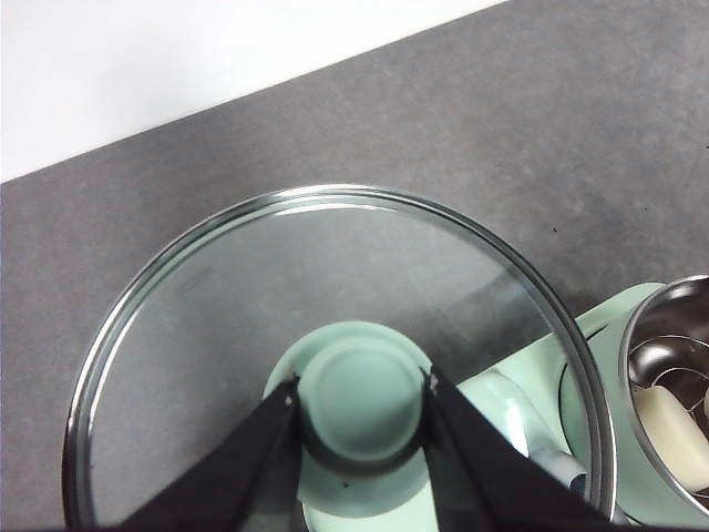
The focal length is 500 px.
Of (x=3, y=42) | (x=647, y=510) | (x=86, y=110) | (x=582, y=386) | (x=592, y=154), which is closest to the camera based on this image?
(x=582, y=386)

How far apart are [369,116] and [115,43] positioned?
24.8 cm

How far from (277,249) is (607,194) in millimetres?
342

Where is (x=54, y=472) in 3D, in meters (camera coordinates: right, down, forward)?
(-0.232, 0.156, 0.380)

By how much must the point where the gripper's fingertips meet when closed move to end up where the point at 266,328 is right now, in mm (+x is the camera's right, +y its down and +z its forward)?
(-87, 26, 327)

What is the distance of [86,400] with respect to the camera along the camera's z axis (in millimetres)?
143

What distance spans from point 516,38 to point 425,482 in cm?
61.8

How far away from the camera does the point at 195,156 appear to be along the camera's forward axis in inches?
19.98

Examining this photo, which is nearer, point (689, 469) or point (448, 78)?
point (689, 469)

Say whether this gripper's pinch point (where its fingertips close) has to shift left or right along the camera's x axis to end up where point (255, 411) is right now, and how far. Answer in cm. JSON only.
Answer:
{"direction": "left", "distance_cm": 2.2}

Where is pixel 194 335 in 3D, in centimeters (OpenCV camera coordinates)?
(-14.6, 6.0, 43.9)

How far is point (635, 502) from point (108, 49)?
512 millimetres

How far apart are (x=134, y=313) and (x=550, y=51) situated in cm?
60.3

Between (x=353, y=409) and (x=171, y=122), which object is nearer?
(x=353, y=409)

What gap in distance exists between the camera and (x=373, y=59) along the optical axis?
1.909 feet

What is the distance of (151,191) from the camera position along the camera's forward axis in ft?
1.60

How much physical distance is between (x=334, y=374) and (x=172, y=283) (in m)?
0.08

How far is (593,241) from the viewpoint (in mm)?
498

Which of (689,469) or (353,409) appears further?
(689,469)

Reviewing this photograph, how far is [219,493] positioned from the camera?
0.243ft

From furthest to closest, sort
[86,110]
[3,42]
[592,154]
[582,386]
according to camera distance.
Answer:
[592,154] > [86,110] > [3,42] > [582,386]

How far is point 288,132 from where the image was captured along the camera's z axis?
529mm

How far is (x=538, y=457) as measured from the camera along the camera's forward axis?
1.034ft

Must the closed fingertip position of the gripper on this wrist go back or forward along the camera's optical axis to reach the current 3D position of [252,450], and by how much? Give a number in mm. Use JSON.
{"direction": "back", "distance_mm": 38}

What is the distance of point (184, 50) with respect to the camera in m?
0.46

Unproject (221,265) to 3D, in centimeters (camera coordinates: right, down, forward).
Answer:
(-13.1, -0.1, 46.6)

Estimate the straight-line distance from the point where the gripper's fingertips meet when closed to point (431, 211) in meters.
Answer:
0.08
